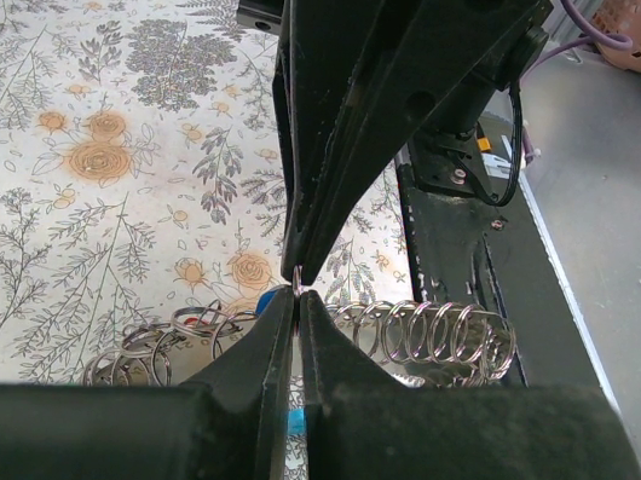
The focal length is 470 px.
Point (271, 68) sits 18.5 in from the camera.
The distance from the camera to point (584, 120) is 22.1 in.
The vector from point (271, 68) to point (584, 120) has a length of 14.7 in.
